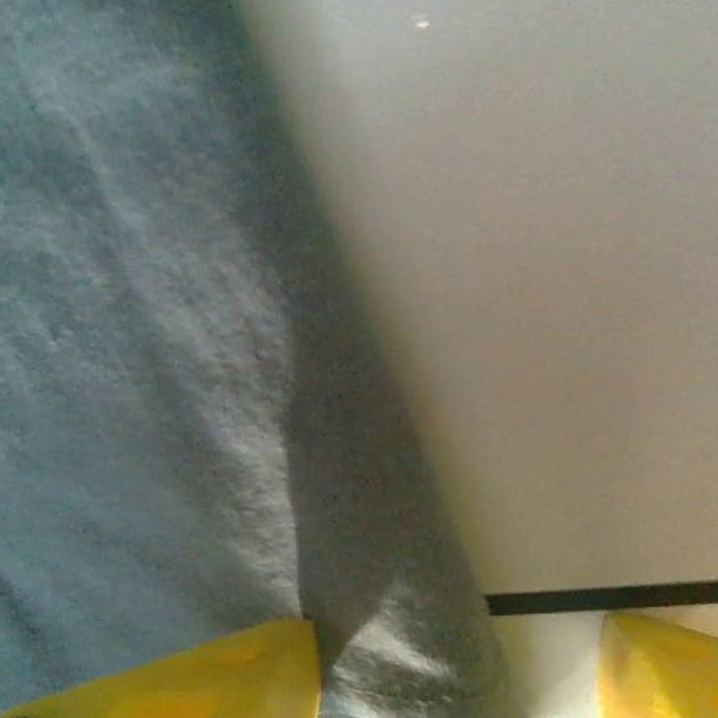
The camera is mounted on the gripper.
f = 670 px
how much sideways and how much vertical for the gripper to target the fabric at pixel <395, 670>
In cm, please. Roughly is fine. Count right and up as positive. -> (-1, -1)
